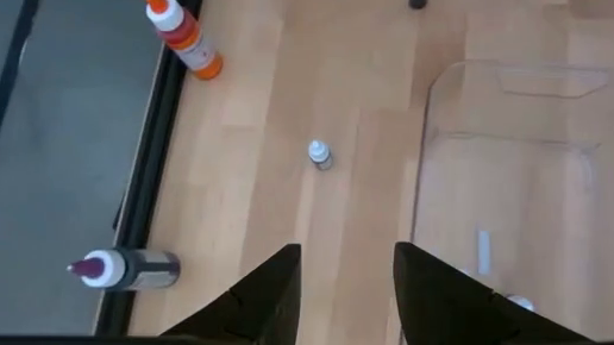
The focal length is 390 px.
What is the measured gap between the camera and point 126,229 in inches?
14.14

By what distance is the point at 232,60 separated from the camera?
16.51 inches

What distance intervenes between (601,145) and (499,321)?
36.5 cm

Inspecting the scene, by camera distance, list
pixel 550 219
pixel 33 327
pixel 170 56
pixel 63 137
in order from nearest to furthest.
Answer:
pixel 550 219
pixel 170 56
pixel 33 327
pixel 63 137

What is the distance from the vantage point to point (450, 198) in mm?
346

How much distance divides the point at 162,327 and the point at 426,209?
267 mm

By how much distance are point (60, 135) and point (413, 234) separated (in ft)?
5.067

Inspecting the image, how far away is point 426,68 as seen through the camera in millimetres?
383

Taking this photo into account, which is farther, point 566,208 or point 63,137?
point 63,137

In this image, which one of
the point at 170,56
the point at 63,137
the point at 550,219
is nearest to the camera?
the point at 550,219

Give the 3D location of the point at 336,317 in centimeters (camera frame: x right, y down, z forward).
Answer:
(2.6, 12.8, 33.3)

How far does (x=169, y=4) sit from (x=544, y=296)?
15.66 inches

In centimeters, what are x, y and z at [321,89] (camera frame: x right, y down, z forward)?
(1.5, -8.3, 39.4)

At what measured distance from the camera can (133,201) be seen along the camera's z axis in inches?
14.47

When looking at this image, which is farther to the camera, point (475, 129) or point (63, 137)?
point (63, 137)

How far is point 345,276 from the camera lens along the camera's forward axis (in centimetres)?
34.1

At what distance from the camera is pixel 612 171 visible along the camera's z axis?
0.330 metres

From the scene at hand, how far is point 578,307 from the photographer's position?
1.003 ft

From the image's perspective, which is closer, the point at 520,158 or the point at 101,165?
the point at 520,158

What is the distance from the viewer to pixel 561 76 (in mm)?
360

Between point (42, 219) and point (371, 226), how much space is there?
1452 millimetres

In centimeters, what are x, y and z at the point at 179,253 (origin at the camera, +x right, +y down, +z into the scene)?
(-12.3, 7.9, 37.1)

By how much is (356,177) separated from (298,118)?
8.5cm
